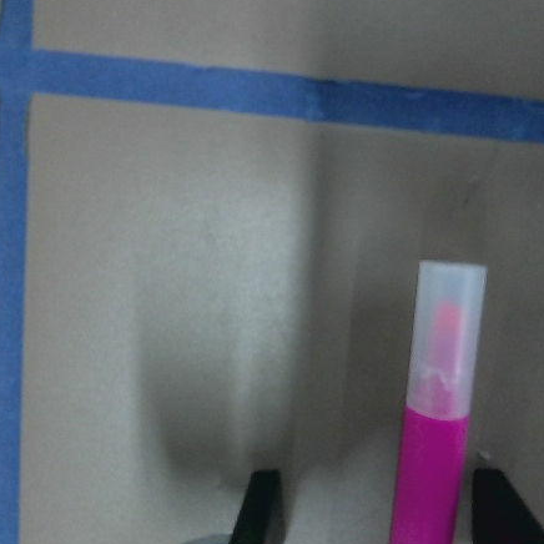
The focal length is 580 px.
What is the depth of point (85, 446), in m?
0.148
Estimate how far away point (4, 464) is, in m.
0.149
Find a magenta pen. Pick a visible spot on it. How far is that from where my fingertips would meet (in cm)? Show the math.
Where the fingertips would meet: pixel (376, 500), depth ~ 16.0 cm
Magenta pen: pixel (448, 310), depth ~ 13.4 cm
Forward = object depth - fingertip depth = 13.4 - 16.0 = -2.6 cm
Right of the fingertips ~ 1.5 cm
Down from the fingertips ~ -5.4 cm
Straight-line distance = sqrt(forward**2 + right**2 + down**2) = sqrt((-2.6)**2 + 1.5**2 + (-5.4)**2) = 6.2 cm
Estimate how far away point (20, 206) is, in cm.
14.0
